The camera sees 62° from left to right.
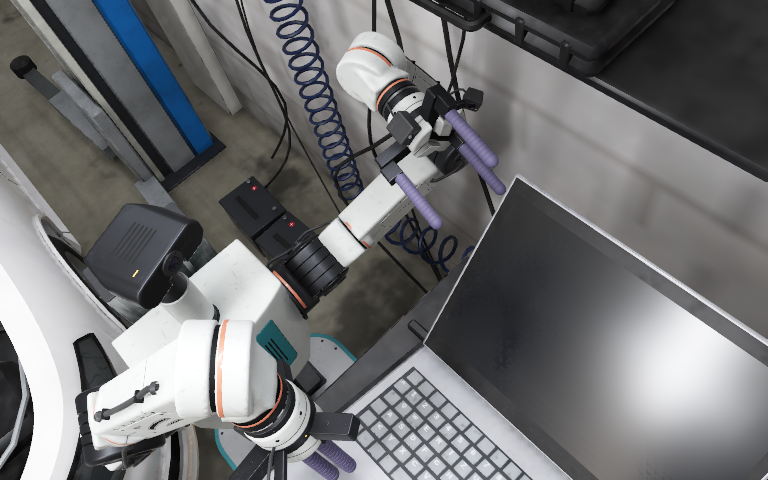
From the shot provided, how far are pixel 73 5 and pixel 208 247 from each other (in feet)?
4.59

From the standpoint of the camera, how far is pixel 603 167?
121.6cm

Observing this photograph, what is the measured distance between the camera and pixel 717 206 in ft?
3.45

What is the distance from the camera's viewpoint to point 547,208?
29.84 inches

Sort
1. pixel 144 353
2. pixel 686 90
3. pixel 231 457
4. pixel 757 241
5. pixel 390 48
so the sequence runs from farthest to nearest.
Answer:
pixel 231 457
pixel 144 353
pixel 757 241
pixel 390 48
pixel 686 90

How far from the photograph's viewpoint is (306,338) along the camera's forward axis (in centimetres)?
139.4

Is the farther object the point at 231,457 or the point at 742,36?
the point at 231,457

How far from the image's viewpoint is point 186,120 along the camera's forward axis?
2.77 meters

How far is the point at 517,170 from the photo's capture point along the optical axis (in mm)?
1473

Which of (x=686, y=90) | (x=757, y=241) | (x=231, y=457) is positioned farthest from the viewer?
(x=231, y=457)

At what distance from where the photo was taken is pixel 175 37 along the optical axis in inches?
111.33

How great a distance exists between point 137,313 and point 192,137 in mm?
1757

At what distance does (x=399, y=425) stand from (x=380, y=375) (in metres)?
0.08

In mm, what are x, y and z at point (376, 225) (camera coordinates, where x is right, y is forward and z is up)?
(-15, 1278, 29)

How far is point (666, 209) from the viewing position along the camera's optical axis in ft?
3.80

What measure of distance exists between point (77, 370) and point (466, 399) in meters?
1.14

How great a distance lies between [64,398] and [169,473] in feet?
1.46

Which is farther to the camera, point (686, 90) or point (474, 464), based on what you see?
point (474, 464)

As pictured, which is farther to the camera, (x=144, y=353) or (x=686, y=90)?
(x=144, y=353)

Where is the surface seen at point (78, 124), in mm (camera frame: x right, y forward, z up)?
(-1454, 3036, 550)

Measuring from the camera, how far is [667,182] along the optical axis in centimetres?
110.6

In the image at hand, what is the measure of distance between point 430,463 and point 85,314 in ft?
4.25

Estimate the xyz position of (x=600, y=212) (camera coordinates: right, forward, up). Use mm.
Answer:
(451, 1329, 57)
